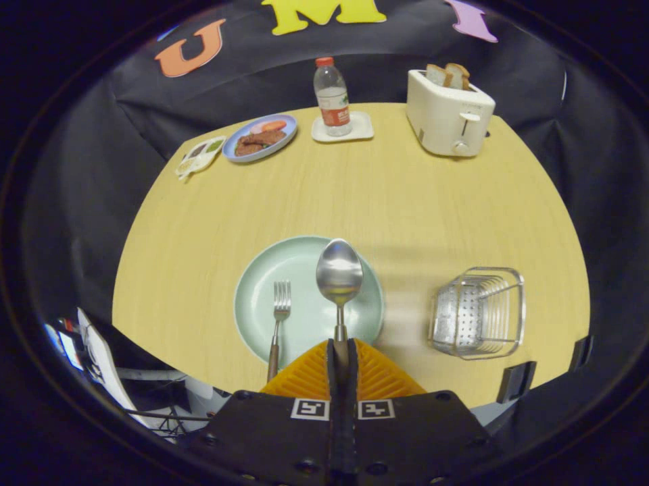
Please tell me the depth of the small snack pack near 200,154 as seen from the camera. -> 0.496 m
In terms of depth, which comes first from the camera: the pale green plate near 259,297 or point 395,154? -> the pale green plate near 259,297
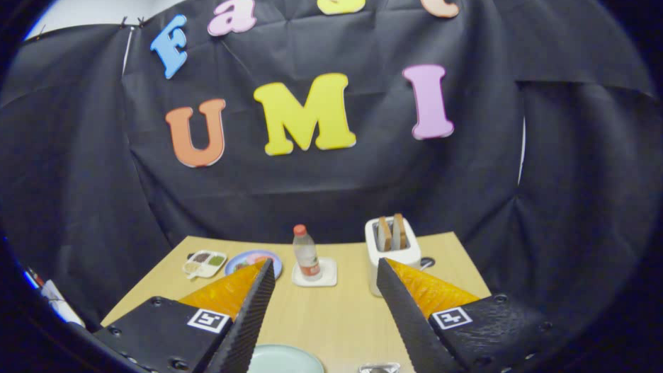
Please tell me the depth of point 264,98 as seen from the camera. -> 0.751 m
In terms of depth, which comes first from the camera: the light wooden table near 333,322 or point 410,127? -> the light wooden table near 333,322
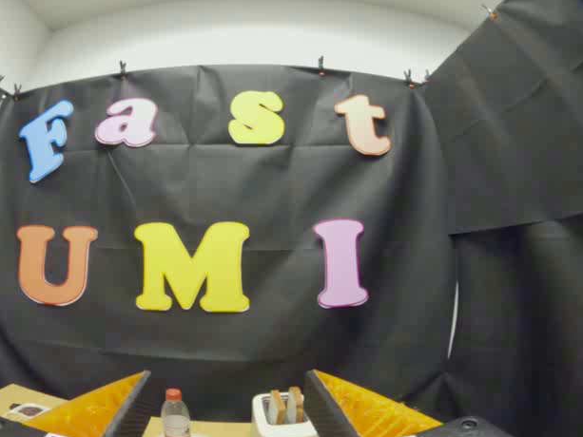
Please tell me the depth of the small bottle near 176,423 as seen from the camera. -> 0.436 m
In terms of depth, which comes first from the camera: point 413,300 or point 105,420? -> point 105,420
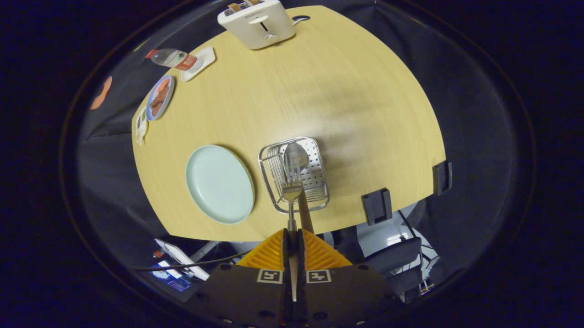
Please tell me the depth of point 302,98 as seen from the camera. -> 0.248 m
In terms of depth, which comes first from the camera: the pale green plate near 219,184 or point 335,260? -> point 335,260
